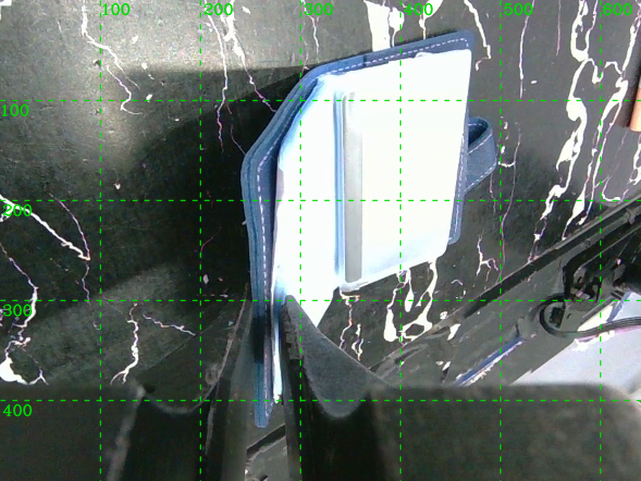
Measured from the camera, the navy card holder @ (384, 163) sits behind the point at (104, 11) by three inches.
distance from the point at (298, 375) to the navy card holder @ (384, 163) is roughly five inches
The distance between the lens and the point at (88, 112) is five inches.
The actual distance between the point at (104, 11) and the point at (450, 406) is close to five inches.
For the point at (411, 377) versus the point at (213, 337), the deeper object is the point at (411, 377).
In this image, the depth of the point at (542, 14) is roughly nine inches.
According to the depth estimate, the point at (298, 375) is three inches from the camera.
